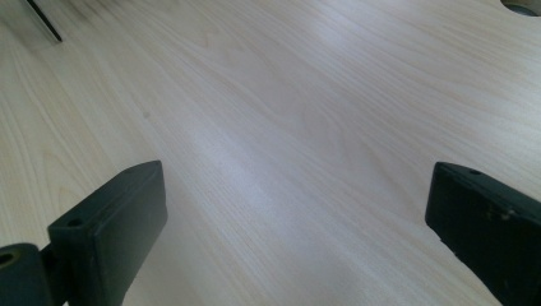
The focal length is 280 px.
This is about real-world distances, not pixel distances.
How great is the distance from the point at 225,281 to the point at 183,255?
0.031 metres

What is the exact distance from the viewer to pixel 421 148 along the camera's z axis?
202mm

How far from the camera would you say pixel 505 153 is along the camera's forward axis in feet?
0.642

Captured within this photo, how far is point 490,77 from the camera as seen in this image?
23.2cm

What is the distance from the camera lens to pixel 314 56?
0.258 metres

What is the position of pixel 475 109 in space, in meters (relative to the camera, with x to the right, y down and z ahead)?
(0.162, -0.034, 0.217)

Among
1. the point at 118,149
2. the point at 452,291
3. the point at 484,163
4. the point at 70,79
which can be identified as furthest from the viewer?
the point at 70,79

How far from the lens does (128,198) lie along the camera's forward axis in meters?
0.070

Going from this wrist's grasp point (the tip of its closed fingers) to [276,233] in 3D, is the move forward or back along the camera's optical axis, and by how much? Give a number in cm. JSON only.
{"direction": "forward", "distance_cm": 6.4}

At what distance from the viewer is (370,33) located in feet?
0.884

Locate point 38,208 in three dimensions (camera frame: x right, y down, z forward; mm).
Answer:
(-164, 40, 196)

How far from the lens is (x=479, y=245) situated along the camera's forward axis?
0.072 m

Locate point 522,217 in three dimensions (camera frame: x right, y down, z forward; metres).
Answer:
(0.055, 0.014, 0.060)

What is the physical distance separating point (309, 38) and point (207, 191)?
0.179 meters

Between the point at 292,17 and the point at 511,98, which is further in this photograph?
the point at 292,17

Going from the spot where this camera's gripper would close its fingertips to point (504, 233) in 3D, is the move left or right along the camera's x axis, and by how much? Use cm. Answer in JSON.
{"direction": "right", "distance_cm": 4.6}

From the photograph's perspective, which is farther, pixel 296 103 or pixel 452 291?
pixel 296 103

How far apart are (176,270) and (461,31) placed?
1.051ft

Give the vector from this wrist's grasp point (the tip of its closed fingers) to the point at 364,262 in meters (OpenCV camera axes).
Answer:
(0.047, 0.059, 0.052)

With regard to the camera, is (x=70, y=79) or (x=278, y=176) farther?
(x=70, y=79)

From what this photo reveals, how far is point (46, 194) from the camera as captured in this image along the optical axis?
0.201 meters

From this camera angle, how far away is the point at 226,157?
0.208 m

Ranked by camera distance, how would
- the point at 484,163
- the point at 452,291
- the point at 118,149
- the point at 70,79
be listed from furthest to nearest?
the point at 70,79 → the point at 118,149 → the point at 484,163 → the point at 452,291

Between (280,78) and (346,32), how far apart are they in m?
0.089

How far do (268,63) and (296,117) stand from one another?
6.9 centimetres

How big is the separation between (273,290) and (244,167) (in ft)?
0.273

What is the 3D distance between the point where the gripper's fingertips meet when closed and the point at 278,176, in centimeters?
8.5
